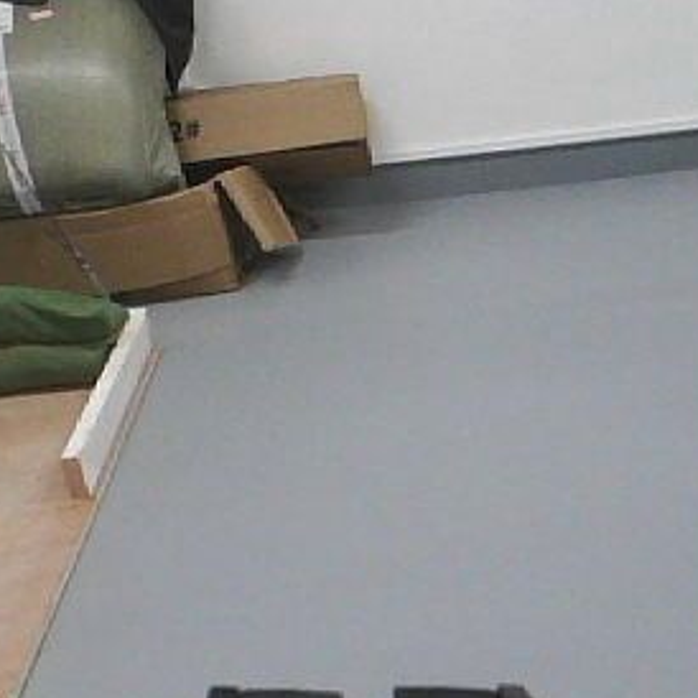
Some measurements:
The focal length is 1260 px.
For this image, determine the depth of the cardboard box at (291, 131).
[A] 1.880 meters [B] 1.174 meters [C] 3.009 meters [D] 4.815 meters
[C] 3.009 meters
